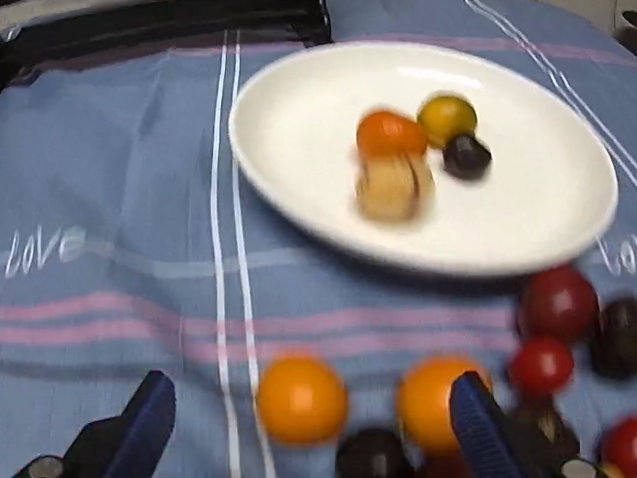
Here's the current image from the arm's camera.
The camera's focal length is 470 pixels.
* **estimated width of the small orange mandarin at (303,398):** 3.4 cm
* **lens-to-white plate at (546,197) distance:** 28.1 cm
